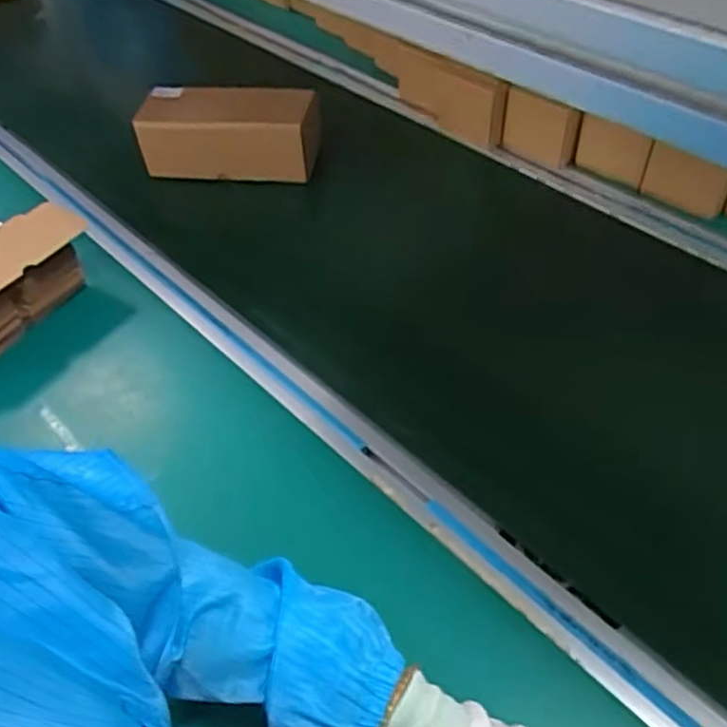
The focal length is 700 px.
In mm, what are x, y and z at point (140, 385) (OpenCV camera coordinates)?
(-240, 24, 744)

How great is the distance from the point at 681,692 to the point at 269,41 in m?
1.147

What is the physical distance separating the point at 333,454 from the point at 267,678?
0.277m

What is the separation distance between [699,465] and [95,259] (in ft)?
2.591

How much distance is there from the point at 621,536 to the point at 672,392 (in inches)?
8.90

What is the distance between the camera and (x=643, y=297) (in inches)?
32.14

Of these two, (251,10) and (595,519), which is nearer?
(595,519)

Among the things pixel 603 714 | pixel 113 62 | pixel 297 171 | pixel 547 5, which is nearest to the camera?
pixel 547 5

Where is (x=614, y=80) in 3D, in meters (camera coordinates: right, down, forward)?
(0.101, -0.113, 0.303)

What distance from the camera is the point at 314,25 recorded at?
1195 millimetres

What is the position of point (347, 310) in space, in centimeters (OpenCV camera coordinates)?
(-2.4, -7.2, 99.7)

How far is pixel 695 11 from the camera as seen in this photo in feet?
0.896

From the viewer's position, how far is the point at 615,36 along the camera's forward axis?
292 millimetres

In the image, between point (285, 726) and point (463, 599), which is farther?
point (463, 599)

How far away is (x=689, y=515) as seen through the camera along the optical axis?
92.6cm

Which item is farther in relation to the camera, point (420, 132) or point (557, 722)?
point (420, 132)

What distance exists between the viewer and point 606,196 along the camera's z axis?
894 mm

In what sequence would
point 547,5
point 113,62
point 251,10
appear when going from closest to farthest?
1. point 547,5
2. point 251,10
3. point 113,62

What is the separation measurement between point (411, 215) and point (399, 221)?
0.067ft

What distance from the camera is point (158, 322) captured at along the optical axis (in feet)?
2.580

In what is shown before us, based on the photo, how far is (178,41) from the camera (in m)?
1.537

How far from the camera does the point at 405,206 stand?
0.971 meters

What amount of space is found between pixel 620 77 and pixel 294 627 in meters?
0.313
